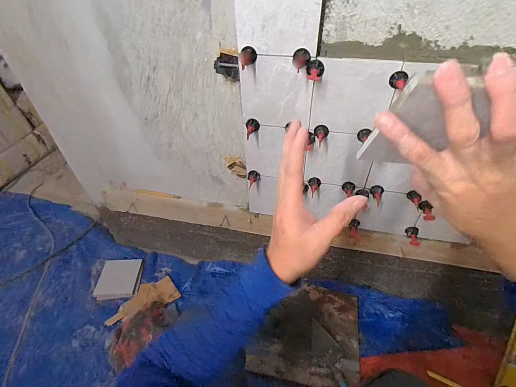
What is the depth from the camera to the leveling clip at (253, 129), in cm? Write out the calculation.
Opposite edges: (249, 118), (248, 139)
True size parallel to the image plane: about 4.7 cm
Size in pixels = sqrt((249 - 248)^2 + (139 - 118)^2) = 21 px
Focal length: about 280 px
Depth = focal length * true size / size in pixels = 280 * 4.7 / 21 = 62.7 cm
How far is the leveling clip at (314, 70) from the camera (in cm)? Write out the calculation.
Opposite edges: (315, 58), (315, 81)
True size parallel to the image plane: about 4.1 cm
Size in pixels = 81 - 58 = 23 px
Depth = focal length * true size / size in pixels = 280 * 4.1 / 23 = 49.9 cm
